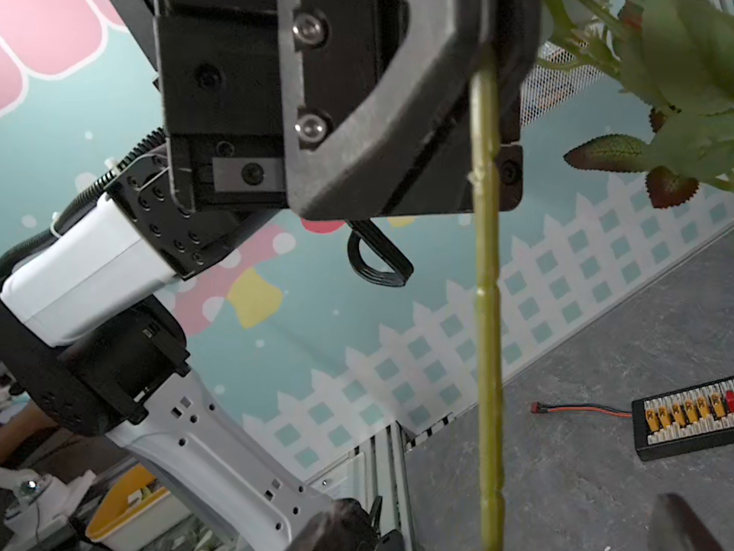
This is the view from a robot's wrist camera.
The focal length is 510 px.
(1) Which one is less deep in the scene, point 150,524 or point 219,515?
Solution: point 219,515
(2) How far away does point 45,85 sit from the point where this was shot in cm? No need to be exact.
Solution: 71
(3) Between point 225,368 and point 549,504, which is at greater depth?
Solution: point 225,368
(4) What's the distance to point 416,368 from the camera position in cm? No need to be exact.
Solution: 84
